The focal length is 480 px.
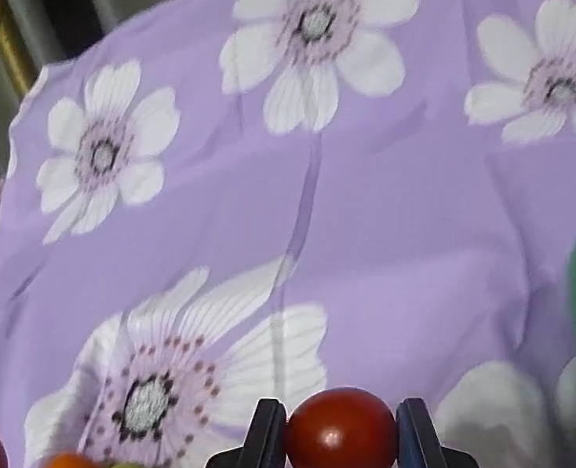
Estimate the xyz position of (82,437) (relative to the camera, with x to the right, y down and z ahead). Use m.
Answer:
(-0.142, 0.131, 0.284)

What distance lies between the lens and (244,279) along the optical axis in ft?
1.13

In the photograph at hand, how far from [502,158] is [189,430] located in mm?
337

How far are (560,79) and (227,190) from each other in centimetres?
40.8

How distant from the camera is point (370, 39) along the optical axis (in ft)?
1.73

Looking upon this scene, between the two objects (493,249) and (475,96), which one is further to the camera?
(475,96)

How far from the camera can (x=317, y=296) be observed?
0.978 ft

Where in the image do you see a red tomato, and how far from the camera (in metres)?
[341,445], 0.104 metres

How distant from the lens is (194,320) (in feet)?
1.05

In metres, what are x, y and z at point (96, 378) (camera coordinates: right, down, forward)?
(-0.140, 0.100, 0.317)

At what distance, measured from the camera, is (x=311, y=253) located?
36.3 cm

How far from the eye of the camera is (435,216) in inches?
13.58

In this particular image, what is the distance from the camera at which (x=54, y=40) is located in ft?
3.28

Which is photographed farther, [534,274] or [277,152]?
[277,152]

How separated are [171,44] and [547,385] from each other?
0.59 meters

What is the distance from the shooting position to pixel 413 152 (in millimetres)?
460

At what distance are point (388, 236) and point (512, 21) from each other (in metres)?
0.35
